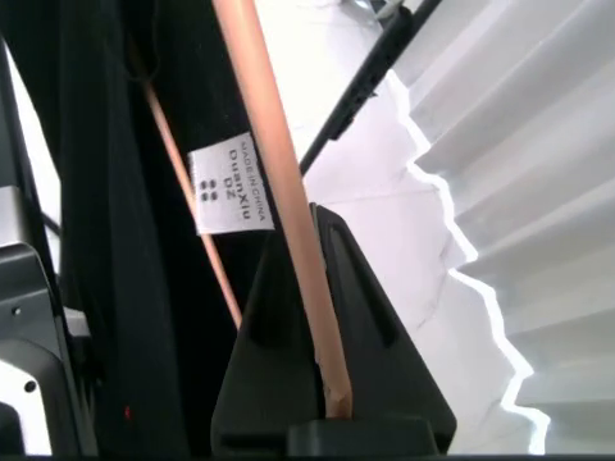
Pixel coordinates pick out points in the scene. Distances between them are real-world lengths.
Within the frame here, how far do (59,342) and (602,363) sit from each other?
1.275 meters

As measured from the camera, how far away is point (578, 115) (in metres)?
1.090

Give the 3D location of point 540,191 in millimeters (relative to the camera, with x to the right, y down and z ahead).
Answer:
(640, -109, 1209)

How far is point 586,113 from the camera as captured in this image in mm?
1075

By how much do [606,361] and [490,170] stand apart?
59.7 centimetres

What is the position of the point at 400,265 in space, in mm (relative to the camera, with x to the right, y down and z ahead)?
(287, 109, 1337)

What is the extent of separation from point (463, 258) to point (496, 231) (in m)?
0.138

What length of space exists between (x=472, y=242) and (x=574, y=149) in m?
0.426

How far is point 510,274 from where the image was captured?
131.9 centimetres

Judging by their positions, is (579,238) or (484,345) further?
(484,345)

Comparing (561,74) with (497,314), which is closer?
(561,74)

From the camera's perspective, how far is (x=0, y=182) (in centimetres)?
30.1

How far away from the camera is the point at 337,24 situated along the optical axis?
1.658 m

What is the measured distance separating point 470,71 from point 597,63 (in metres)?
0.358

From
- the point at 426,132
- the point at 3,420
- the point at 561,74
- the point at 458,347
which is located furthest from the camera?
the point at 426,132

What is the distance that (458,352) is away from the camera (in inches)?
50.85

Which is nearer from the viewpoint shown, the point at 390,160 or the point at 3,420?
the point at 3,420

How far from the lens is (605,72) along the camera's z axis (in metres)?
1.023

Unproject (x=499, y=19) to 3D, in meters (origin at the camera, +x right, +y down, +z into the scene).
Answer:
(0.536, -0.594, 1.215)

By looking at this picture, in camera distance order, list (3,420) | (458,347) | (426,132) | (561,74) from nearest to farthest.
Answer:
(3,420)
(561,74)
(458,347)
(426,132)

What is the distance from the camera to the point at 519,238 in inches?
49.80

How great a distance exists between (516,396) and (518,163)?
0.694 metres

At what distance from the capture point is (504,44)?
121.6 cm
